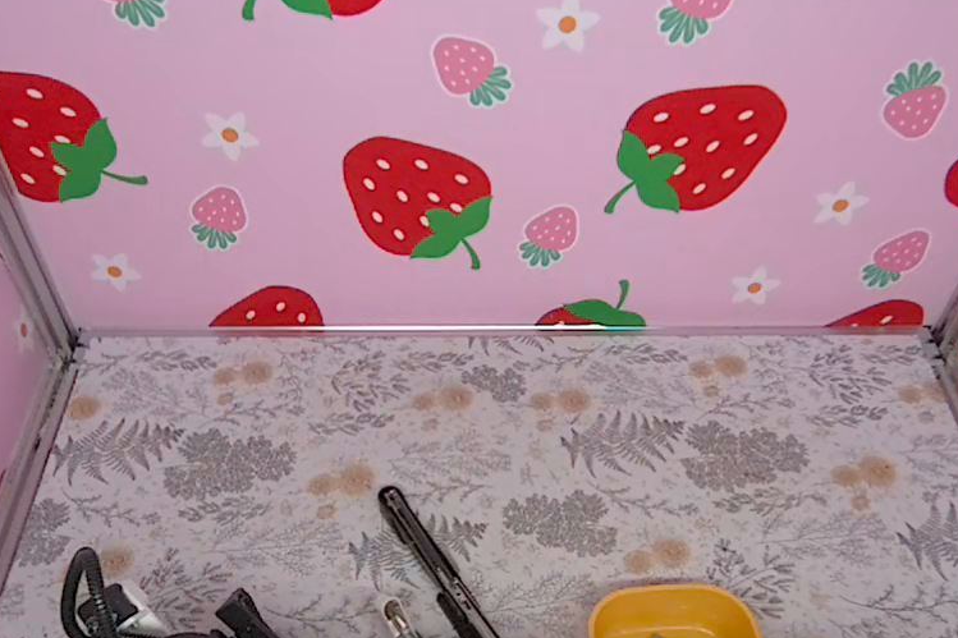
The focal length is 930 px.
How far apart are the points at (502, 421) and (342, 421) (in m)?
0.197
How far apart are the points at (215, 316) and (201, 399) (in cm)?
15.0
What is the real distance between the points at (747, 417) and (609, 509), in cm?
23.1
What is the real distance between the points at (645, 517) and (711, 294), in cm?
34.6
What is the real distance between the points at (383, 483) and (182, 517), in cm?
23.1
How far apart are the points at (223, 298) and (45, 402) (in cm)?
27.2
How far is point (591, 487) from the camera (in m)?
1.089
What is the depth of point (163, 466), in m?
1.107
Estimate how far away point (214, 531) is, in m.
1.051
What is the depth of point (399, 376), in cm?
119.7
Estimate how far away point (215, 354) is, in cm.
122.5
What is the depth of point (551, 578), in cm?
100.8
